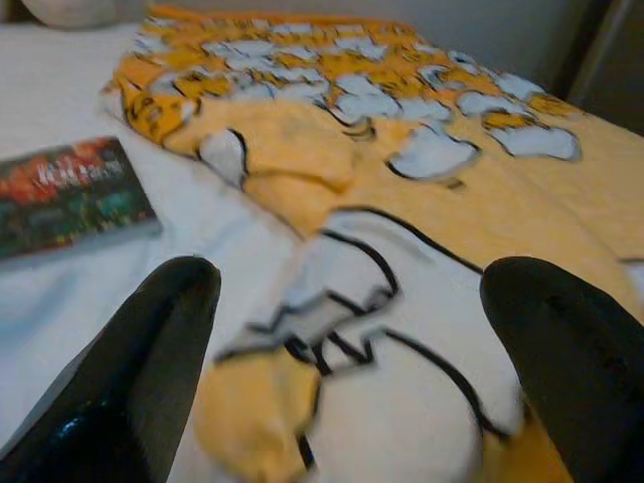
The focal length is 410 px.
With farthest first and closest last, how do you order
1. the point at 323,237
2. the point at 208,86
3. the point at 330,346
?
the point at 208,86
the point at 323,237
the point at 330,346

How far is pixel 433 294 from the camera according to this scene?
261 millimetres

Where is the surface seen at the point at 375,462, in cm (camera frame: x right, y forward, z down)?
(2.7, 19.8, 11.0)

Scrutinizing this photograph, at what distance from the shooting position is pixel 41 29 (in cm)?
96.4

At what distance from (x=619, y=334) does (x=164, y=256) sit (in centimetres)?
32.7

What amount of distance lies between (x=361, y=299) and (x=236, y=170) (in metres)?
0.211

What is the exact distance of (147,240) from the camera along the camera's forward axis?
352mm

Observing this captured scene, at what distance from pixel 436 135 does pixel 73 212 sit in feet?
1.201

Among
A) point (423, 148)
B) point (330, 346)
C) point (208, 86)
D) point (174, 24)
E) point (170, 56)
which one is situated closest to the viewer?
point (330, 346)

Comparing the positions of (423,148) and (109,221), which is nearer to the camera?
(109,221)

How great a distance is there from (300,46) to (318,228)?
2.514 ft

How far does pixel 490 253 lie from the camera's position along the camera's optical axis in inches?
11.11

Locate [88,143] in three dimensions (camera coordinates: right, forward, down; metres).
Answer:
(-0.273, 0.475, -0.112)

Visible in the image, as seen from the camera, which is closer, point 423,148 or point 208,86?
point 423,148

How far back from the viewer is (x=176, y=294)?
0.079m

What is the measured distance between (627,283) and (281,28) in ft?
3.436

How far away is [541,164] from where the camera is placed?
0.501 m

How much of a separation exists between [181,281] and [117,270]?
0.894 feet

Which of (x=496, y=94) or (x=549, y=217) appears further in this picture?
(x=496, y=94)

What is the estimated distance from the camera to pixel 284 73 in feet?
2.494

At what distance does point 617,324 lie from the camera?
6.7cm

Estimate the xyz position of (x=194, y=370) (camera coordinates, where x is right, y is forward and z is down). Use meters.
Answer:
(-0.027, 0.086, 0.028)

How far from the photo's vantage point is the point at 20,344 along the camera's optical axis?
0.265 metres
